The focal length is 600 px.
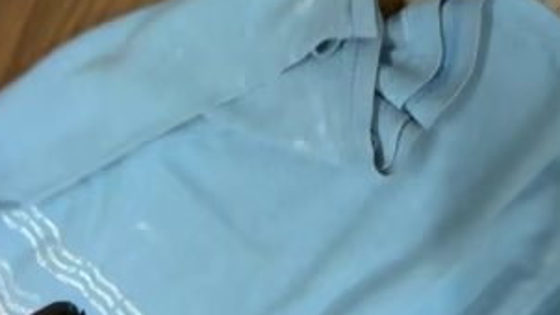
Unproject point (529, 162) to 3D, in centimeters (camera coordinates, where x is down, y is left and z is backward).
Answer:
(0.2, -9.7, -22.4)

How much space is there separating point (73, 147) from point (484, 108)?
0.685 ft

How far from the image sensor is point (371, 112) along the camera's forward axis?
219mm

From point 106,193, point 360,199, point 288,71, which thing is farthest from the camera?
point 106,193

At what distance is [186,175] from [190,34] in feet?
0.241

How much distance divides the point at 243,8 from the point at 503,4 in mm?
102

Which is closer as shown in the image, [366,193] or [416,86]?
[416,86]

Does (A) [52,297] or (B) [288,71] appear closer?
(B) [288,71]

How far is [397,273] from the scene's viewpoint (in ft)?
0.859

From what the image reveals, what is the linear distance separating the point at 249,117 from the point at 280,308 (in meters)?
0.098

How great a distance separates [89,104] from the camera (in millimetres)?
299

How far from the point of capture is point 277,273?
290 mm

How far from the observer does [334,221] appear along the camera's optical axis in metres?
0.269

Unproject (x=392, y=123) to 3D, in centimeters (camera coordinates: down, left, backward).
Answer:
(-1.3, -4.3, -22.4)

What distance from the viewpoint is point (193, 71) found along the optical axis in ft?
0.863

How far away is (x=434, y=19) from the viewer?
221 millimetres

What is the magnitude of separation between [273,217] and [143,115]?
0.248 feet

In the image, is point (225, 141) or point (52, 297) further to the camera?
point (52, 297)

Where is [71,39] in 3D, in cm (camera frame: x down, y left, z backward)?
(-5.7, 9.9, -30.1)

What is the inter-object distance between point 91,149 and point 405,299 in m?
0.172

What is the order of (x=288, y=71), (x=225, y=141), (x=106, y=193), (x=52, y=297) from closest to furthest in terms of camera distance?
(x=288, y=71) → (x=225, y=141) → (x=106, y=193) → (x=52, y=297)

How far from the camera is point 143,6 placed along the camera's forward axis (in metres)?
0.289

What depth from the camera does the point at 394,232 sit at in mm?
258
